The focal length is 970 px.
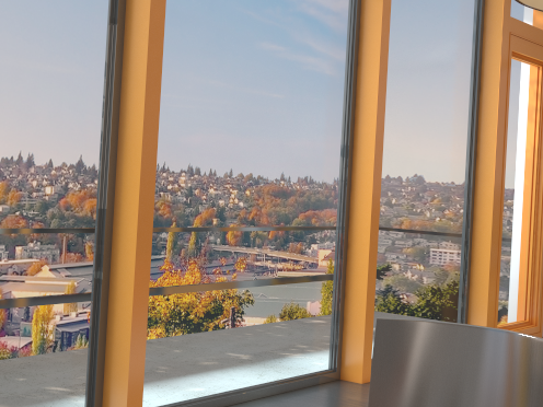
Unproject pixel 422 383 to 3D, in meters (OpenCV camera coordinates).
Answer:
(0.37, 0.45, 2.46)

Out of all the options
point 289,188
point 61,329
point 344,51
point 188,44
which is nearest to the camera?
point 61,329

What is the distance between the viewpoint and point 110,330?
471cm

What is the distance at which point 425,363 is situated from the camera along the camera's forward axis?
2466 millimetres

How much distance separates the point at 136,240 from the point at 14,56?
1.05m

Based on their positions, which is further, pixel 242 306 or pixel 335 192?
pixel 335 192

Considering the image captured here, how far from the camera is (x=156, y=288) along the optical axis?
505 centimetres

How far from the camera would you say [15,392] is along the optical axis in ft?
14.2

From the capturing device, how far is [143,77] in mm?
4611

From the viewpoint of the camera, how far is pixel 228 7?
17.7 feet

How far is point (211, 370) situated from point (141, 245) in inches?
44.5

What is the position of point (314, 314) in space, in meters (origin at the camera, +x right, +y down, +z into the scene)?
(0.27, 0.71, 6.30)

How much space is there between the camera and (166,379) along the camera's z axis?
5165 millimetres

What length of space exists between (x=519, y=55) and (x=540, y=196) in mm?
1343

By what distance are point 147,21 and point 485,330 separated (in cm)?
272

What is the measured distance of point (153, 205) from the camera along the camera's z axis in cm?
471

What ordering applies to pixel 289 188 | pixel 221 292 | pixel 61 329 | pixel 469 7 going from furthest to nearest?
1. pixel 469 7
2. pixel 289 188
3. pixel 221 292
4. pixel 61 329

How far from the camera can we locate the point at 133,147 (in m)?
4.65

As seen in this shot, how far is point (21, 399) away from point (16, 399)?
25 mm

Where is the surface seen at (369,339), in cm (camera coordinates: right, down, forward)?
(64, 90, 650)

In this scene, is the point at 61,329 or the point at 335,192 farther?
the point at 335,192

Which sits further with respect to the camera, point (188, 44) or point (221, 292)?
point (221, 292)

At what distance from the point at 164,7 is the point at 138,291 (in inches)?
54.6
